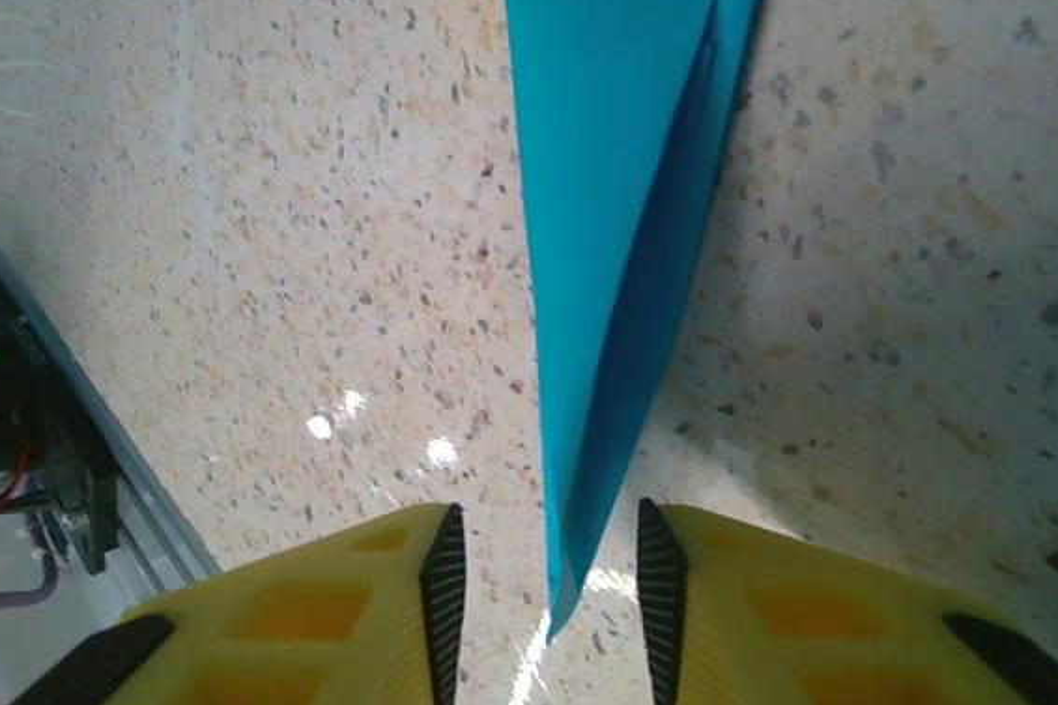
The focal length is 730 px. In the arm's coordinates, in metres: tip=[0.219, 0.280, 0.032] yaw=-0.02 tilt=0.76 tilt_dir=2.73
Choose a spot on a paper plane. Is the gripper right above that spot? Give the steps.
Paper plane: pixel (623, 92)
Going straight down, the gripper lands at: (662, 469)
Offset right in the image ≈ -0.004 m
Offset up in the image ≈ 0.056 m
Image right, in the arm's axes = (cos(yaw), sin(yaw)) = (cos(-0.02), sin(-0.02)) = (1.000, -0.020)
Image up, in the arm's axes = (-sin(yaw), cos(yaw)) = (0.020, 1.000)
Move = offset right * image right + offset up * image up = -0.004 * (1.000, -0.020) + 0.056 * (0.020, 1.000) = (-0.003, 0.056) m
Target = tip + move = (0.219, 0.280) + (-0.003, 0.056) = (0.216, 0.336) m
Distance to move = sqrt((-0.003)^2 + 0.056^2) = 0.056 m
Lined up (within 0.02 m)? 0.056 >= 0.02, so no
